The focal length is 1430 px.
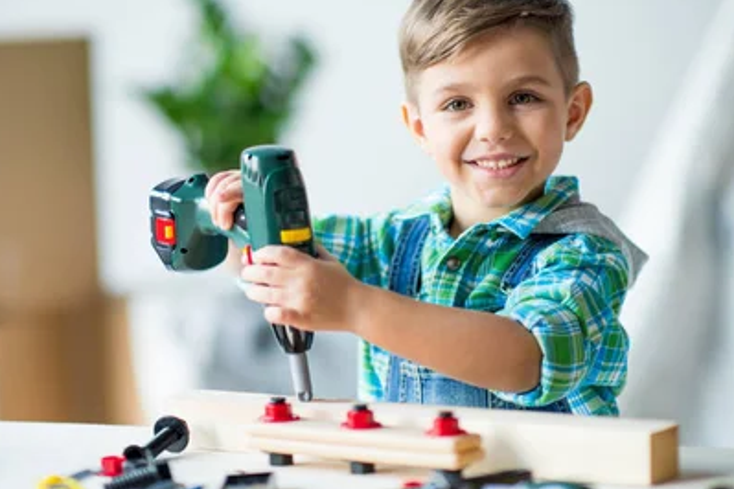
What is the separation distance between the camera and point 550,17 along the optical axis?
145cm

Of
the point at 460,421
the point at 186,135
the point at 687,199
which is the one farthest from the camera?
the point at 186,135

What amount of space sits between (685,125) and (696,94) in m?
0.07

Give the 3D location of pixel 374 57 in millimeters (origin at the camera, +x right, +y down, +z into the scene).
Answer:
(17, -425, 3247)

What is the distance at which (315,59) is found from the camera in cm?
309

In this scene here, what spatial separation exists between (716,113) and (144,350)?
52.7 inches

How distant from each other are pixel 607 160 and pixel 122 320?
114 centimetres

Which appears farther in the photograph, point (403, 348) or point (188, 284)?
point (188, 284)

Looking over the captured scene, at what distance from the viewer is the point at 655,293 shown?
8.49ft

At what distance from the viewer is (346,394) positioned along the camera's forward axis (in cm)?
313

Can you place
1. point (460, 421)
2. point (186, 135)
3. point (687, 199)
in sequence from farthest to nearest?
point (186, 135), point (687, 199), point (460, 421)

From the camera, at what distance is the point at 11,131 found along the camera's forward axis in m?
3.09

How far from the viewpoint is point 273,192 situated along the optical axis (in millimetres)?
1209

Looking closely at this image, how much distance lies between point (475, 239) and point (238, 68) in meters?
1.63

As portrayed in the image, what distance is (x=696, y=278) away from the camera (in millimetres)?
2625

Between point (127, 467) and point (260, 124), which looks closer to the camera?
point (127, 467)

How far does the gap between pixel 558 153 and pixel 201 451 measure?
0.47m

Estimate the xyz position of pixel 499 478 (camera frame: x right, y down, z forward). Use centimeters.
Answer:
(10, 18, 111)

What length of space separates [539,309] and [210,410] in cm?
31

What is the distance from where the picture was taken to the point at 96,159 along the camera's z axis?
11.6 feet

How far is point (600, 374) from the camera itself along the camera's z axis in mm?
1427

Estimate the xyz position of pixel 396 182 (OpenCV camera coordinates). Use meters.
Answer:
(0.07, -0.14, 3.27)
